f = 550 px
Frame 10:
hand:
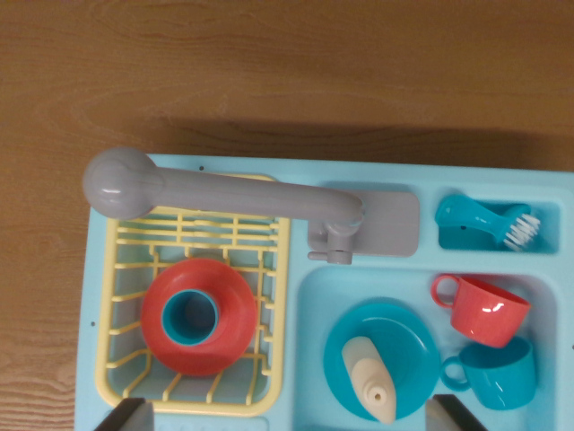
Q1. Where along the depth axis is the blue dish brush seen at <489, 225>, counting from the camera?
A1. 437 millimetres

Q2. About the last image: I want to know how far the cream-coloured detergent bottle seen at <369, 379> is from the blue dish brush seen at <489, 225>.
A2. 157 millimetres

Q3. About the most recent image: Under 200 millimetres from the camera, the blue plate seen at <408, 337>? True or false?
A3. false

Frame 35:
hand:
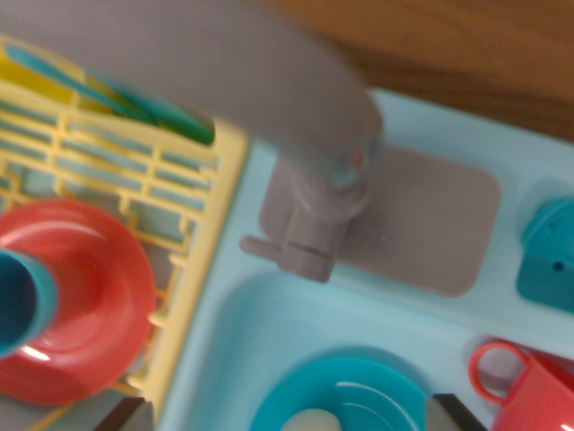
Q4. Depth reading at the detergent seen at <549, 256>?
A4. 223 millimetres

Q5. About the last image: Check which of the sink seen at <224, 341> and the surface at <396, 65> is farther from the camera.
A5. the surface at <396, 65>

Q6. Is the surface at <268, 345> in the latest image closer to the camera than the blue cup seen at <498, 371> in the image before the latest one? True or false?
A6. true

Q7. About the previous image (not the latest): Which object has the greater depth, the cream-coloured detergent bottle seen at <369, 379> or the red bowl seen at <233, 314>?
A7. the red bowl

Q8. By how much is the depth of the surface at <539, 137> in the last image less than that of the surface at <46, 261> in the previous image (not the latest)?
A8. 313 millimetres

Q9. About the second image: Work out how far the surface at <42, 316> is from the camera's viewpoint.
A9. 204 millimetres

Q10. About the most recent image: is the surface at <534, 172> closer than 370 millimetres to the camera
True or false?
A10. true

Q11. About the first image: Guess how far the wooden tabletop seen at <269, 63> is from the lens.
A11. 539 millimetres

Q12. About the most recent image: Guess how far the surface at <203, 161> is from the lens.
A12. 241 millimetres

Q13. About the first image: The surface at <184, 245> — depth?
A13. 460 millimetres

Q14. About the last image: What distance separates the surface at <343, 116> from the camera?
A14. 84 millimetres

